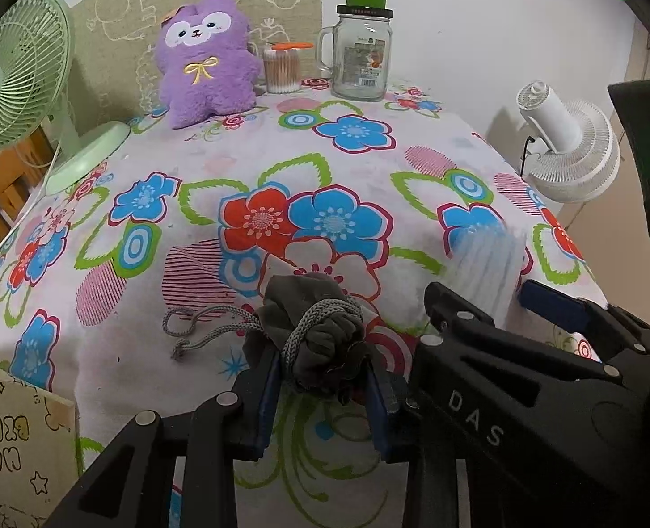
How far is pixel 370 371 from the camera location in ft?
0.30

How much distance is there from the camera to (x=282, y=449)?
103 mm

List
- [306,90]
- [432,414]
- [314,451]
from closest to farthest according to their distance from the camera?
1. [432,414]
2. [314,451]
3. [306,90]

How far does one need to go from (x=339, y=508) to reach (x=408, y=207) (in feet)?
0.63

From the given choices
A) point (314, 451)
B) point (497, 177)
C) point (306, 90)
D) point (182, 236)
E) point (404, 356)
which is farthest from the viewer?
point (306, 90)

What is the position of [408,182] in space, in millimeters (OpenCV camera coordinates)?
(69, -68, 214)

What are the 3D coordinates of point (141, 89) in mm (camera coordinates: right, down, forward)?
(-311, -308, 324)

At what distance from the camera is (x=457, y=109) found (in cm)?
50.1

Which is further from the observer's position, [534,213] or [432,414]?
[534,213]

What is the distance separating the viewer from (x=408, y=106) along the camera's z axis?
1.074ft

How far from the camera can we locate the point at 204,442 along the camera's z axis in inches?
2.16

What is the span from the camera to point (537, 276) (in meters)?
0.16

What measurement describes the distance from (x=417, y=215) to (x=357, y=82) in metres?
0.24

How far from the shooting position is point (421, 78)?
43.4 centimetres

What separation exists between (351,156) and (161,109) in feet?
1.21

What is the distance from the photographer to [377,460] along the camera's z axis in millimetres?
99

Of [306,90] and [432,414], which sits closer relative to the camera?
[432,414]

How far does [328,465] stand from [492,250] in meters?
0.17

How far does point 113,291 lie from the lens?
14.8 cm

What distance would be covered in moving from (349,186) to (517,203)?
6.40 inches

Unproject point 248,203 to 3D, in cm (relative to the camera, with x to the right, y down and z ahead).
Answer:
(-5.6, -4.5, 19.5)

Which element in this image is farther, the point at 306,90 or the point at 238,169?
the point at 306,90

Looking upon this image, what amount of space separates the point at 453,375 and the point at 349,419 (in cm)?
6.7
